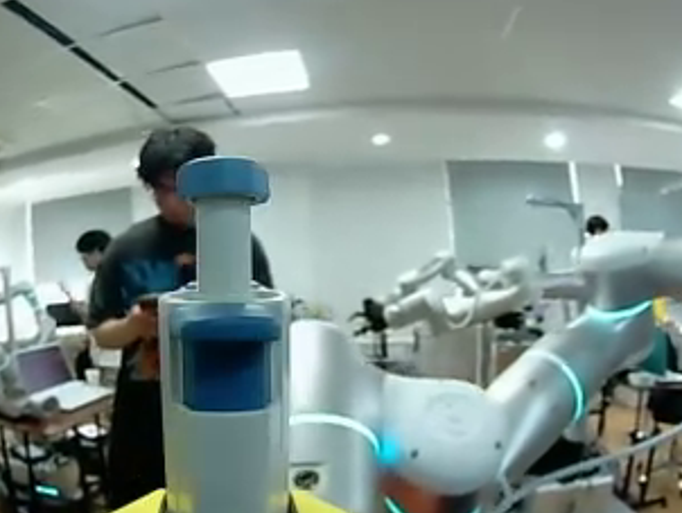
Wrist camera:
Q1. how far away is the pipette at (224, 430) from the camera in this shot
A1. 0.085 metres

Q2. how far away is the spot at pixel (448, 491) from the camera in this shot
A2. 0.324 metres

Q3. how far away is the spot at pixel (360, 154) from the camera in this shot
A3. 5.009 metres

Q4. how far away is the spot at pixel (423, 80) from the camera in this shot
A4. 3.360 metres

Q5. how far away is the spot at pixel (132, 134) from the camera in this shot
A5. 3.768 metres

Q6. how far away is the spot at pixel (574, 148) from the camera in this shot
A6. 4.660 metres

